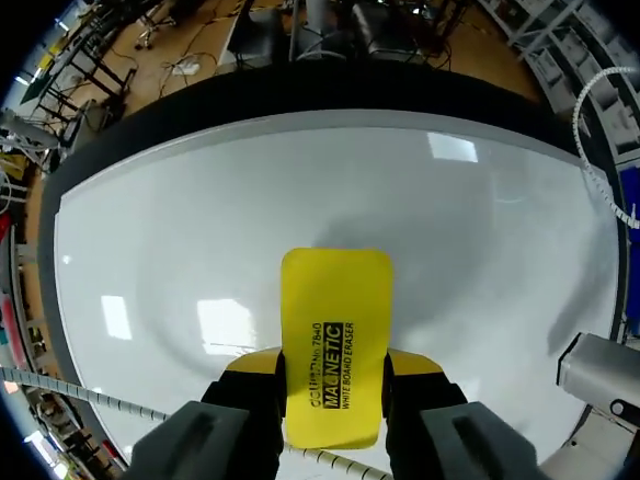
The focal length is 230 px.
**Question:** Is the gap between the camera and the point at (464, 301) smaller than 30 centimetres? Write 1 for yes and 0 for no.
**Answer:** 1

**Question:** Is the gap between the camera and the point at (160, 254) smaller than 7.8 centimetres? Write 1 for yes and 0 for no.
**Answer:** 0

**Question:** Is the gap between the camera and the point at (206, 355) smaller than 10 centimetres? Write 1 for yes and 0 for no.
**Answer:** 0

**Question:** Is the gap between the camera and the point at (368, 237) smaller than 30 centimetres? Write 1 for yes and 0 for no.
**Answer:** 1

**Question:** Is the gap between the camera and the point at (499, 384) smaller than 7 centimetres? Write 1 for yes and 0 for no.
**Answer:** 0

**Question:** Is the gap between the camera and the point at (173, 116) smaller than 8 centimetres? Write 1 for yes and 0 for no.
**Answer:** 0

